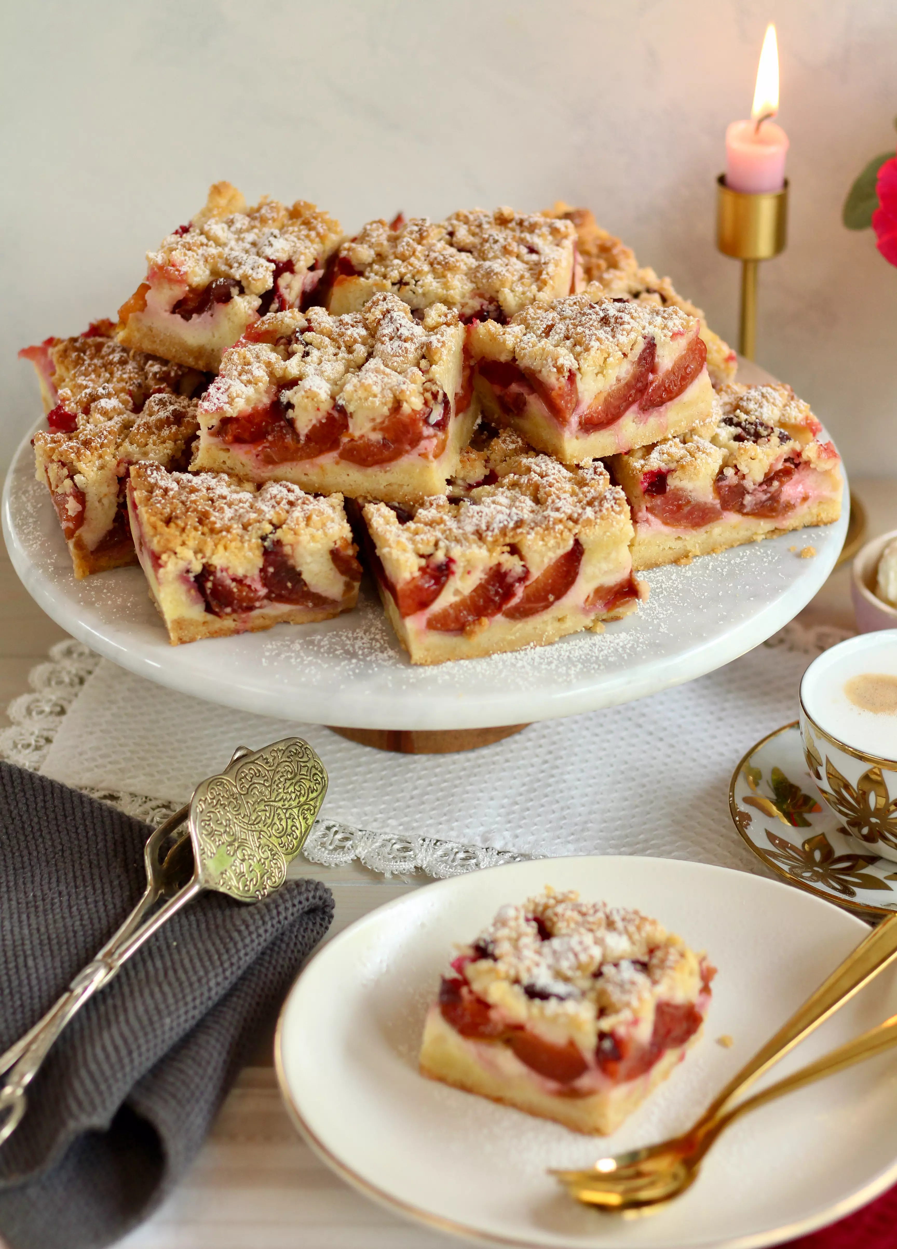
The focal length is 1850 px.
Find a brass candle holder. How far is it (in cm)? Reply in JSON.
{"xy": [750, 244], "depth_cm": 73.3}
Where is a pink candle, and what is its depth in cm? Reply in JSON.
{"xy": [759, 133], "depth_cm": 71.1}
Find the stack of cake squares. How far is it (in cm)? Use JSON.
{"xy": [409, 426], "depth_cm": 57.8}
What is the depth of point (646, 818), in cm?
60.7
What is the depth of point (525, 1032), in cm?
47.5
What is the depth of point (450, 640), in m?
0.56
